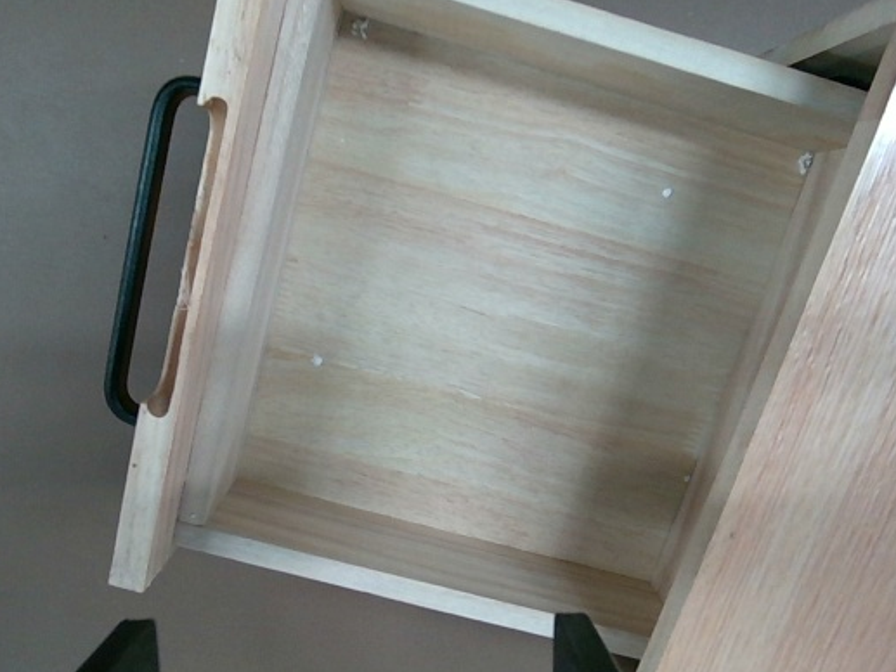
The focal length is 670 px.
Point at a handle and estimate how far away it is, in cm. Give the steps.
Location: (179, 89)
Edge pixels: (116, 413), (178, 76)
Size in the image = √((178 - 116)² + (413 - 76)²) = 343 px
True size ≈ 16.2 cm
Depth = focal length × true size / size in the image = 670 × 16.2 / 343 = 31.6 cm
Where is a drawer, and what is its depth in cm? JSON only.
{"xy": [513, 227], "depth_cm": 36.7}
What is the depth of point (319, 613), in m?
0.66
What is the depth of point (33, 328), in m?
0.59
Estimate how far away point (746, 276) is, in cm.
37.0
